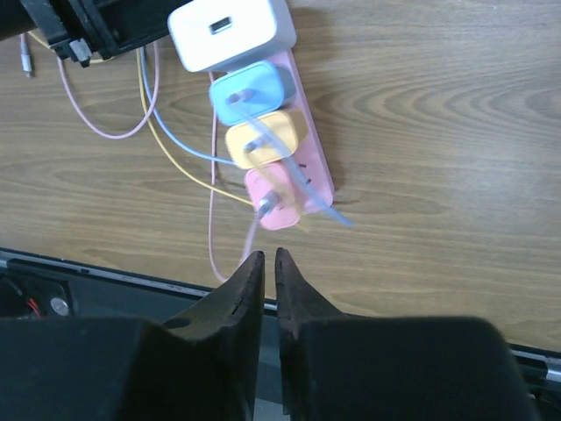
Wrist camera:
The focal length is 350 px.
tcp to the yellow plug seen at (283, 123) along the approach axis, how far 8.6 centimetres
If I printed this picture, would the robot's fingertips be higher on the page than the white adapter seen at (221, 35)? no
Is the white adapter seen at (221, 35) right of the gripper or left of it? left
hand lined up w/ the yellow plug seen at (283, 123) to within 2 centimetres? yes
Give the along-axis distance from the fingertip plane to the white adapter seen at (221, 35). 10.1 centimetres
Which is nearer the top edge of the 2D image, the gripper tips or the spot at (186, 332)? the gripper tips
